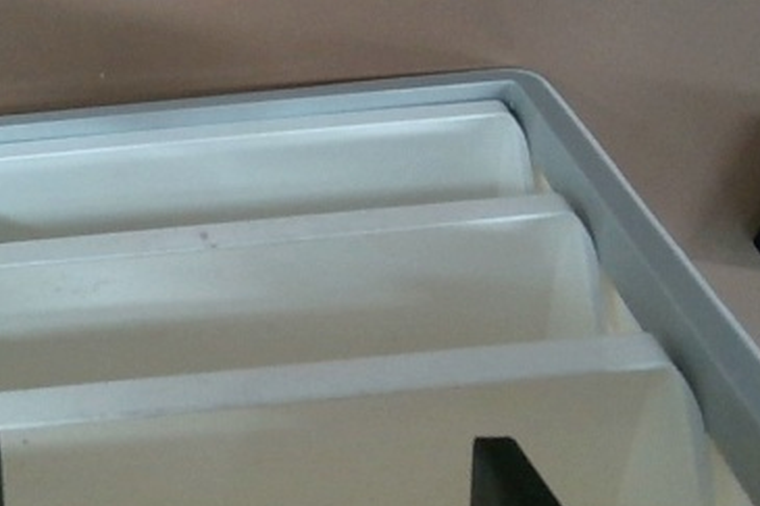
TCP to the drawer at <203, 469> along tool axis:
4.4 cm.
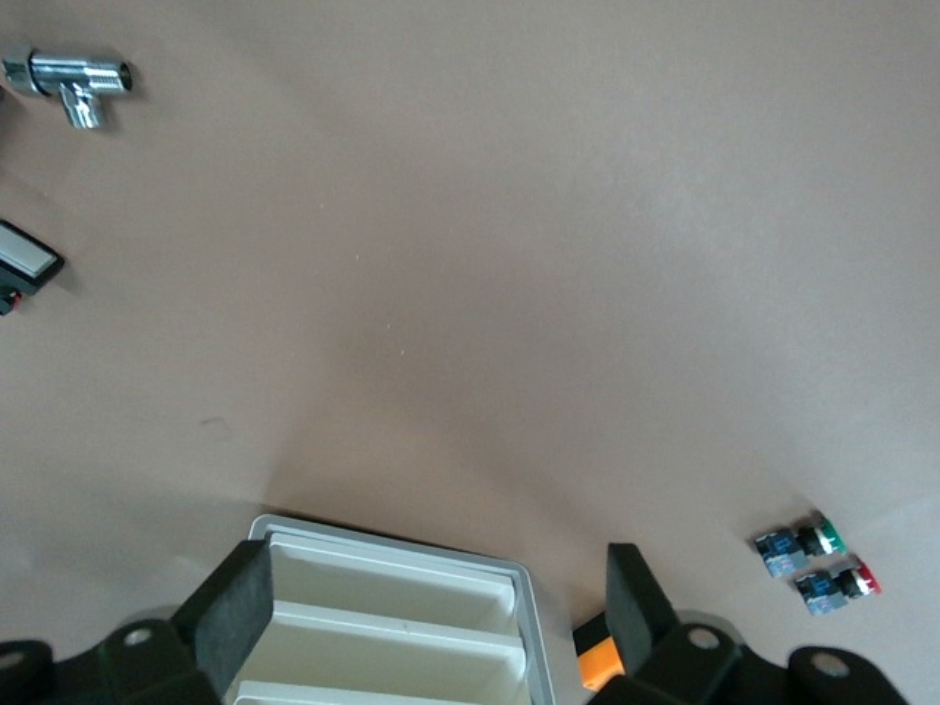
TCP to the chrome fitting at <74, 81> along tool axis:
16.7 cm.
